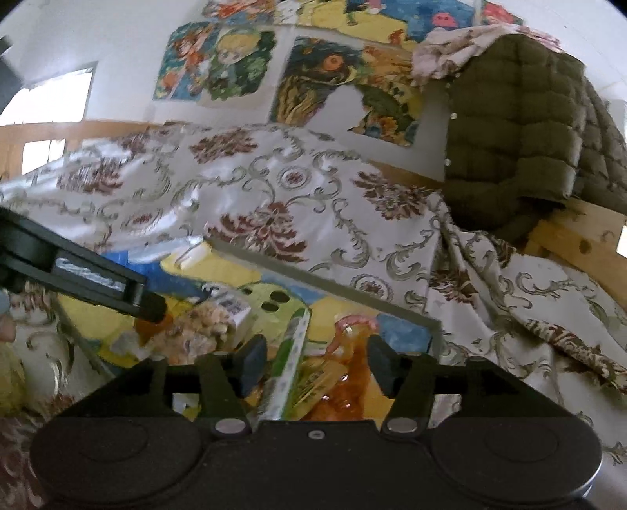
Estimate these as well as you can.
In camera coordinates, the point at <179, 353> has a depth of 167 millimetres.
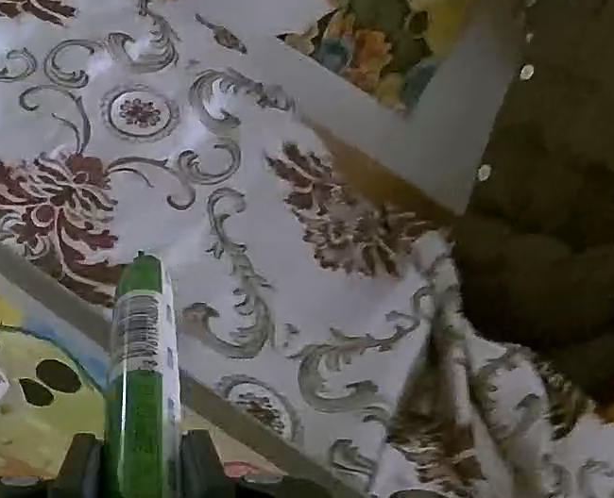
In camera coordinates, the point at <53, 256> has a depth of 454 millimetres.
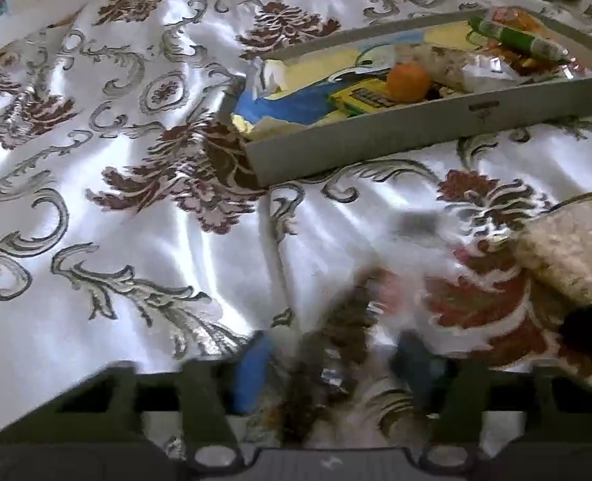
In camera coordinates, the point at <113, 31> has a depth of 495 millimetres.
